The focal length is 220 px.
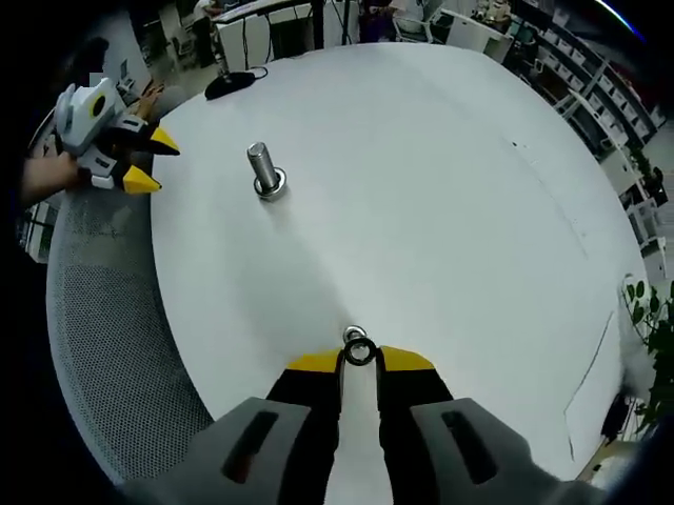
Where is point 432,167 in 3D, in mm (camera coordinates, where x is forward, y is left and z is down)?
(255, -105, -106)

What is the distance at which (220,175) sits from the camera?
243 mm

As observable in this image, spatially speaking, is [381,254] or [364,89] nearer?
[381,254]

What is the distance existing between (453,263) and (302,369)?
7.35 inches

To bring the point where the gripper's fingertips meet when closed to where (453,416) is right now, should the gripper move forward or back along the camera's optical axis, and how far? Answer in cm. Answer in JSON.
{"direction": "back", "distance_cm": 7.9}

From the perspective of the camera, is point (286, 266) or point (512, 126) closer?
point (286, 266)

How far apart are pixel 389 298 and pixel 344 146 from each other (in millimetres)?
191

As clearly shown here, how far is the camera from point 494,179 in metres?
0.257

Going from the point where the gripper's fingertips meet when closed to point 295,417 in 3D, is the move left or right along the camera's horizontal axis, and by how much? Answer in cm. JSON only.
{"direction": "left", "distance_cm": 2.7}

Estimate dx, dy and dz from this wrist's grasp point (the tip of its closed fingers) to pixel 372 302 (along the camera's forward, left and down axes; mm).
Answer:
(70, -9, -8)

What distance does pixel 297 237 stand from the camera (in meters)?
0.216

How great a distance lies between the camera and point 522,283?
20.8 centimetres

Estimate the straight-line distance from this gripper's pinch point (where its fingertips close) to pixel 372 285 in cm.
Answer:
7.9

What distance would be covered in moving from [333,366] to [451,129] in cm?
35.6

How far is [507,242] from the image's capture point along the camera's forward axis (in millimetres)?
225

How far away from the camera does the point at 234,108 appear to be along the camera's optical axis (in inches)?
11.66

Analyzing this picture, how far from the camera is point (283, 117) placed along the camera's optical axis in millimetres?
282

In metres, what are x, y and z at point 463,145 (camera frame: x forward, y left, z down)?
(0.276, -0.172, -0.158)

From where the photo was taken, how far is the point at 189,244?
0.689 ft

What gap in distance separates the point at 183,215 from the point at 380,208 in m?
0.244

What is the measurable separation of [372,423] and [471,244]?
0.211 m

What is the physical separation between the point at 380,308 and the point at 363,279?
31mm

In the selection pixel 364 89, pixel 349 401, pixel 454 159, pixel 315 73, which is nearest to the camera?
pixel 349 401

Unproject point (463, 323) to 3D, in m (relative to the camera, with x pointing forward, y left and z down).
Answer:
(0.192, -0.114, 0.073)

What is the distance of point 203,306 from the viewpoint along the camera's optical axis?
188 millimetres

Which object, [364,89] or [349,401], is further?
[364,89]

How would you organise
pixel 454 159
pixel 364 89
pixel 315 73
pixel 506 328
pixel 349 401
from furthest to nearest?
pixel 315 73, pixel 364 89, pixel 454 159, pixel 506 328, pixel 349 401
